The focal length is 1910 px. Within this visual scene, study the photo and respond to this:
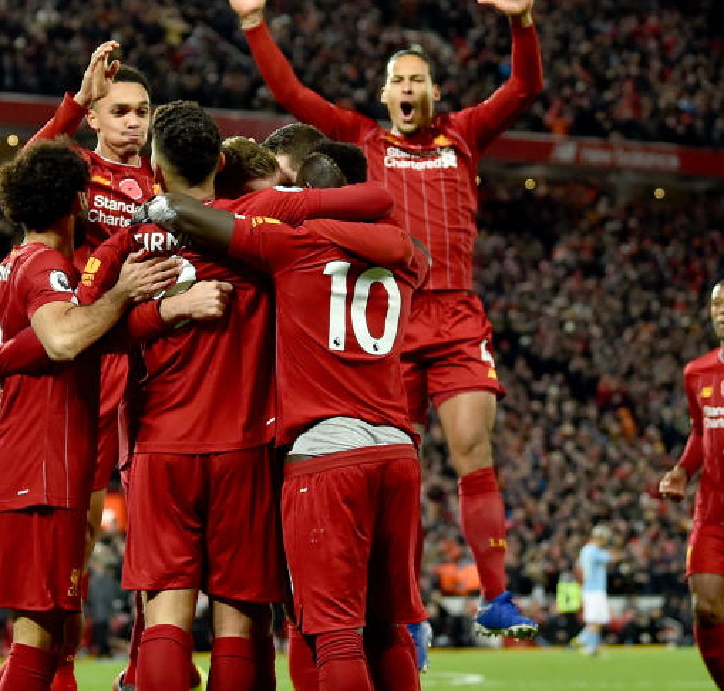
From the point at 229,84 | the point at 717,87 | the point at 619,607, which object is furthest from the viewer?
the point at 717,87

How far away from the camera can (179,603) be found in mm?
7038

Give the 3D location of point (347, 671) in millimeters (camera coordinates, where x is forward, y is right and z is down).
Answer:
(6800, -52, 1152)

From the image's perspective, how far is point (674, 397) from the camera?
1570 inches

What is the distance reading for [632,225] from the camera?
4654cm

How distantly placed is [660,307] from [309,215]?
118 feet

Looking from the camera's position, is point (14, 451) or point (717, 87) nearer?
point (14, 451)

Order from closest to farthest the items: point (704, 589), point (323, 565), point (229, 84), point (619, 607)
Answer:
point (323, 565) < point (704, 589) < point (619, 607) < point (229, 84)

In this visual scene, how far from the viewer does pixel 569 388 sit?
130 feet

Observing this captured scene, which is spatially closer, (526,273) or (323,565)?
(323,565)

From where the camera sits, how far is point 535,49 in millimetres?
9580

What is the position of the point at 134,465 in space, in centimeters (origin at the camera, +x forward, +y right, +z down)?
(716, -86, 45)

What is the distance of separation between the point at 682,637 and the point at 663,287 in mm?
11745

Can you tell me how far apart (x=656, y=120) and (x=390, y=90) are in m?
37.0

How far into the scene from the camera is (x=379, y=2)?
46051 mm

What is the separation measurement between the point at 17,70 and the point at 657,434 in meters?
14.9

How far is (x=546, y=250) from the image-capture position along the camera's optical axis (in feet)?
146

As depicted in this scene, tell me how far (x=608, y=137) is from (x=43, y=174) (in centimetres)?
3852

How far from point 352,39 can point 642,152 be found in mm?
7321

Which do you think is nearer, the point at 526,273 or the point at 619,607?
the point at 619,607

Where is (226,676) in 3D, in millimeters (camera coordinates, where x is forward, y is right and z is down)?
(7126, -503, 1229)

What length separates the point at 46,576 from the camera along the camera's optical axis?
695 centimetres

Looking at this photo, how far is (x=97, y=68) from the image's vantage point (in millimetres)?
8283
